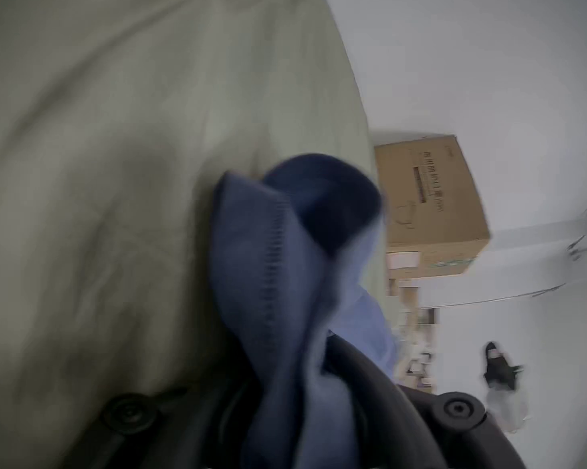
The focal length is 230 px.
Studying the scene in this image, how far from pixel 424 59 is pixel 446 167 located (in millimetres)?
511

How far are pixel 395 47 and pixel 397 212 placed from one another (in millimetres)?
705

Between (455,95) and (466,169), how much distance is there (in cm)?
34.9

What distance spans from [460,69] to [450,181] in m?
0.510

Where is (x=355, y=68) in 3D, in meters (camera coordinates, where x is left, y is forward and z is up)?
(-0.260, 0.754, 0.682)

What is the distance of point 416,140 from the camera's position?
104.5cm

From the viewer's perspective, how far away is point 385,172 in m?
1.070

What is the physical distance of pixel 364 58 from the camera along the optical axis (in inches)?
27.63

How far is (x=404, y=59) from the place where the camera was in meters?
0.662

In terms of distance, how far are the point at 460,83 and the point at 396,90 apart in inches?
12.35

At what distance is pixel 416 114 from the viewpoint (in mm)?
896

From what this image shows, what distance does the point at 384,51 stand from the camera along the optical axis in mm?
652

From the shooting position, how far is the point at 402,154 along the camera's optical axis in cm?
106.1

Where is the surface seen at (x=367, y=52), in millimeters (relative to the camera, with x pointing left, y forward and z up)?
(-294, 676, 712)

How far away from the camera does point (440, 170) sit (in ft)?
2.998

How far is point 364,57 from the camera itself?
27.38 inches

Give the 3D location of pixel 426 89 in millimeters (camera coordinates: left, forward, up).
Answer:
(-593, 757, 633)
